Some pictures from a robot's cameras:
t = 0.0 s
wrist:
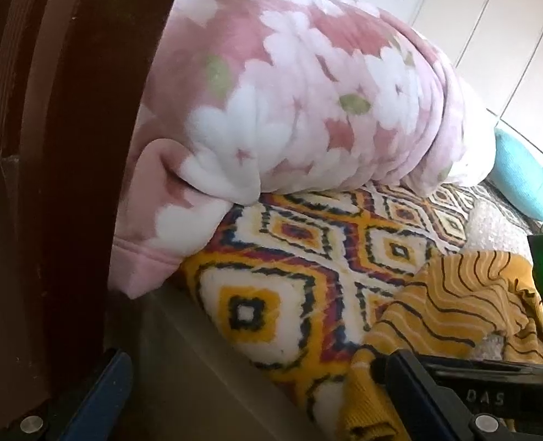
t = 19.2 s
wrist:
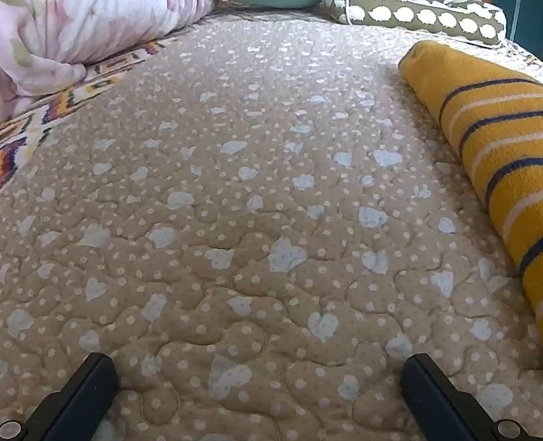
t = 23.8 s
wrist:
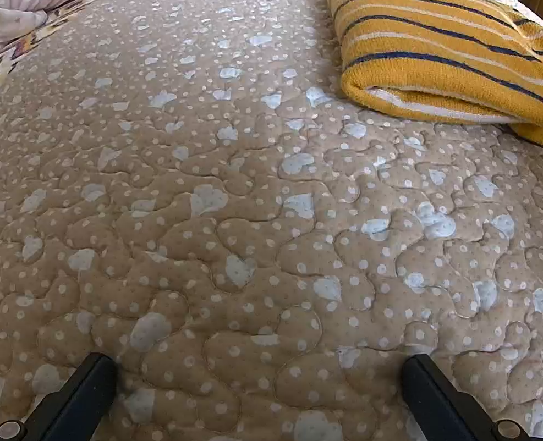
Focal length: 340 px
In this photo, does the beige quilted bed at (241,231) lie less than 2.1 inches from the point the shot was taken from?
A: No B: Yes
A
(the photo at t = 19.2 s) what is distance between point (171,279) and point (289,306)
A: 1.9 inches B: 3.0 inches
A
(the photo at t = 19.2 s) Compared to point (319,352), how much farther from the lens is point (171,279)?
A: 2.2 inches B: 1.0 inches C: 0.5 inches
B
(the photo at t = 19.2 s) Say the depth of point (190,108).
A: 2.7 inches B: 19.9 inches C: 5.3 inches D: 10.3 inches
D
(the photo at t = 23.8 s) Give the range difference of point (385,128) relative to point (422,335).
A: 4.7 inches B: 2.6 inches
B
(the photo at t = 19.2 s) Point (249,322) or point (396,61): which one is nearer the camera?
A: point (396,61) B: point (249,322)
B
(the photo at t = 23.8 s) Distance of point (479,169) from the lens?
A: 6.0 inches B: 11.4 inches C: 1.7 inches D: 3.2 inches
A
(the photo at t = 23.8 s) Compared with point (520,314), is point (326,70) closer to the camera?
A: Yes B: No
B
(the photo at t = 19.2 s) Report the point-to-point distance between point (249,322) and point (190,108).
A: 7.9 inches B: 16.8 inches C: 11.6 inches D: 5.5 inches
A
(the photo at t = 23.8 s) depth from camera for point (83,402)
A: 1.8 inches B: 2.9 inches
B
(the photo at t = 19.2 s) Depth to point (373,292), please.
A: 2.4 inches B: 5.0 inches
B
